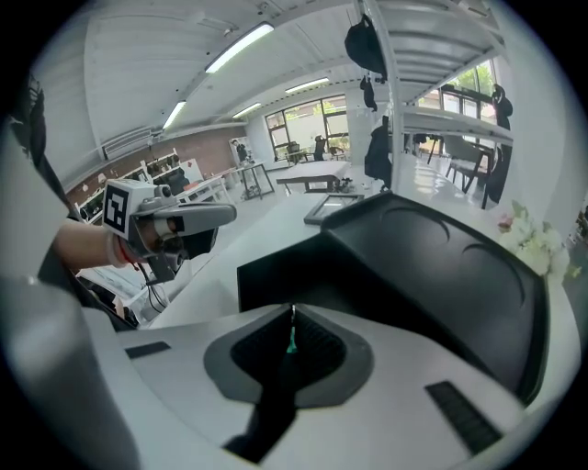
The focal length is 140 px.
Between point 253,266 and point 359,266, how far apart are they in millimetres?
118

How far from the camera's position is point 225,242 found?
6.065ft

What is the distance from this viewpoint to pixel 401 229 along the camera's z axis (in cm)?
13.6

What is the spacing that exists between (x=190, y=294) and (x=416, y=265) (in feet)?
1.087

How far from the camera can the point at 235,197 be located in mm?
3603

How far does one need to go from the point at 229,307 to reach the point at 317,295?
13.0 cm

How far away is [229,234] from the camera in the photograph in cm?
201.4

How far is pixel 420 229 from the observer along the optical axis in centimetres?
12.8

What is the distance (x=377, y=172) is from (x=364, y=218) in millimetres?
425

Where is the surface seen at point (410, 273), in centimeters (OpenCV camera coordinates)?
(9.4, 3.0, 9.4)

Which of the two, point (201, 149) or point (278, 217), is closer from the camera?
point (278, 217)

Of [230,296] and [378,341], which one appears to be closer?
[378,341]

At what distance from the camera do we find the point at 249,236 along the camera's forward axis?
0.326 meters

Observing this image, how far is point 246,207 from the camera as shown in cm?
278.1

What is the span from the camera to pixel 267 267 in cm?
16.6

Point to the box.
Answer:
[432, 266]

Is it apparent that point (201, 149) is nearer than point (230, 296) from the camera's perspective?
No

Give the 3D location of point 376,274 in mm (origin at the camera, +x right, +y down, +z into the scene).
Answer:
(68, 32, 107)
